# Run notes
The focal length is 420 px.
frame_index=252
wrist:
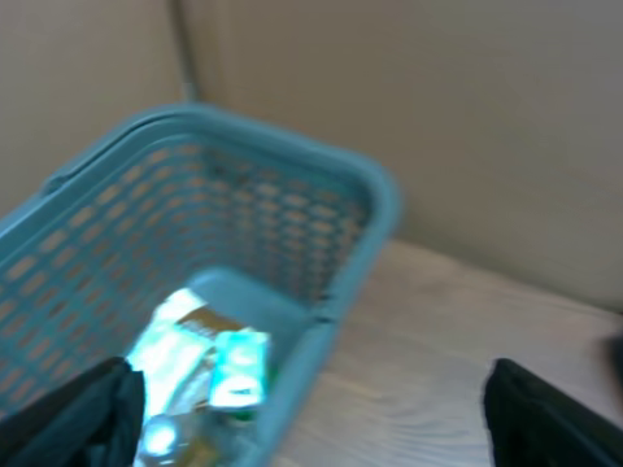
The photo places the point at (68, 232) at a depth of 39.9 centimetres.
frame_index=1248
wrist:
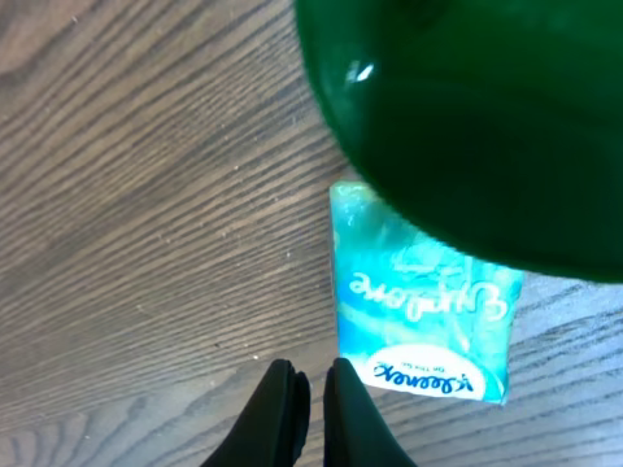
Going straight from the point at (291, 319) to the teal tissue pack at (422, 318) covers 6.5 centimetres.
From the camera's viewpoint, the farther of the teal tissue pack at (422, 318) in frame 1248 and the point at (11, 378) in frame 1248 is the point at (11, 378) in frame 1248.
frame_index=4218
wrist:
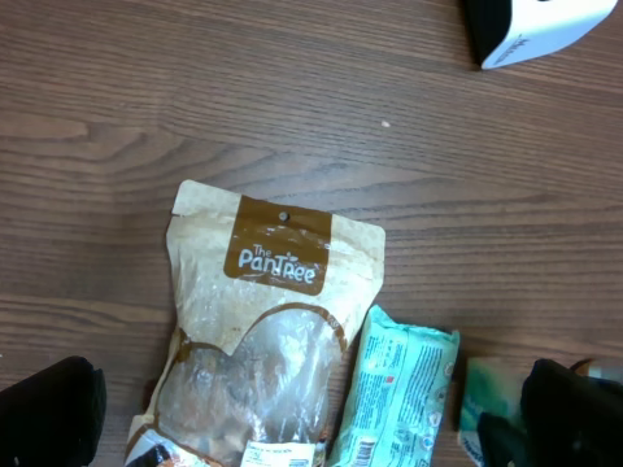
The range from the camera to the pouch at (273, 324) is 28.3 centimetres.
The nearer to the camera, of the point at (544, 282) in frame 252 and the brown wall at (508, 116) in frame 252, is the brown wall at (508, 116) in frame 252.
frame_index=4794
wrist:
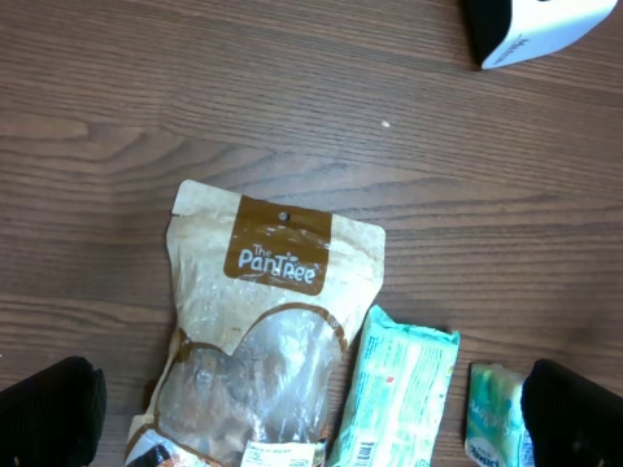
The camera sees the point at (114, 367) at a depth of 29.3 centimetres.
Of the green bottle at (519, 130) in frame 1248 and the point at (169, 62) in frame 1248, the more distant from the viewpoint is the point at (169, 62) in frame 1248.
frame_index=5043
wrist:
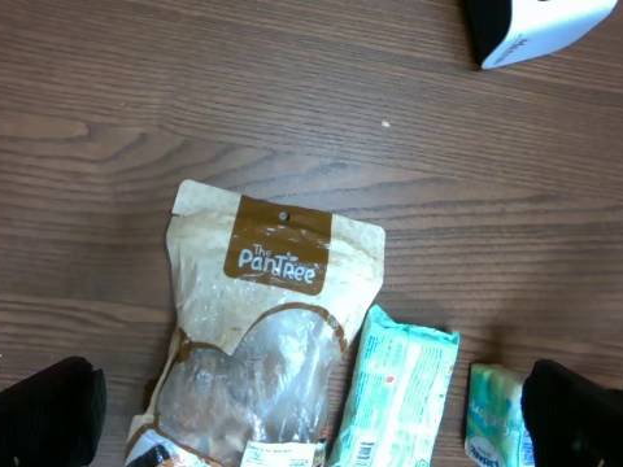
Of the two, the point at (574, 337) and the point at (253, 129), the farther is the point at (574, 337).
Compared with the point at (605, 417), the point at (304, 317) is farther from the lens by 22.0 centimetres.
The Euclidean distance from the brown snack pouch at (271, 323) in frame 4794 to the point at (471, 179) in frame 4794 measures 19.9 centimetres.
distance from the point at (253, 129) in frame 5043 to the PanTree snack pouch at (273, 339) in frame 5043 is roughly 15.2 centimetres
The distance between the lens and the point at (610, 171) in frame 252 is 49.5 centimetres.
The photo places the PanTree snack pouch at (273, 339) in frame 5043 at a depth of 28.2 centimetres.
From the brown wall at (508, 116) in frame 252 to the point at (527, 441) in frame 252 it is 50.4 centimetres.
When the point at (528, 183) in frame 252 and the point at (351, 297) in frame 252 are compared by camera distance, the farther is the point at (528, 183) in frame 252.
